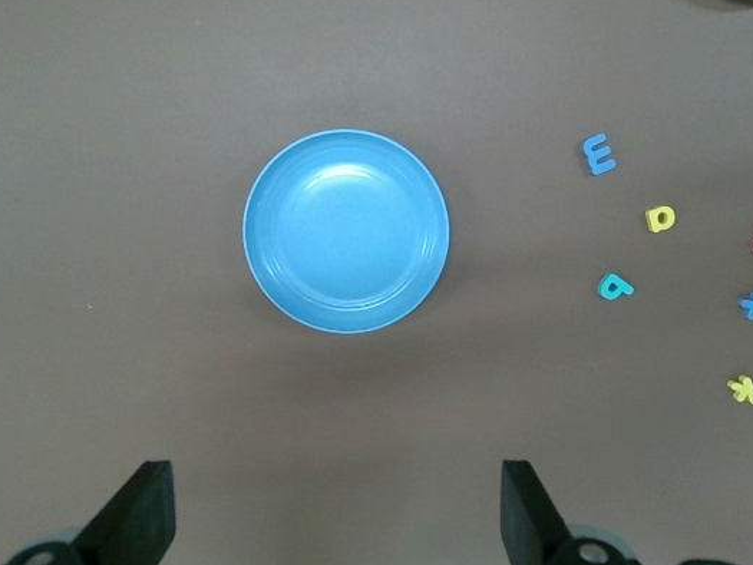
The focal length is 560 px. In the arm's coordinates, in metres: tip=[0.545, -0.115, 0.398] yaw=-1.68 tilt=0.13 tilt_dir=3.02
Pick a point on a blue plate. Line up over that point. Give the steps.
Blue plate: pixel (346, 224)
Where the gripper would land: (364, 240)
Gap right in the picture ~ -0.018 m
Gap up in the picture ~ 0.016 m
Picture right, in the arm's axes = (cos(yaw), sin(yaw)) = (cos(-1.68), sin(-1.68)) = (-0.109, -0.994)
Picture up, in the arm's axes = (-sin(yaw), cos(yaw)) = (0.994, -0.109)
Move = gap right * picture right + gap up * picture up = -0.018 * (-0.109, -0.994) + 0.016 * (0.994, -0.109) = (0.018, 0.016) m
Goal = tip + move = (0.545, -0.115) + (0.018, 0.016) = (0.563, -0.099) m
Distance to move = sqrt(0.018**2 + 0.016**2) = 0.024 m
Lined up before the move (within 0.02 m)? 0.024 >= 0.02, so no
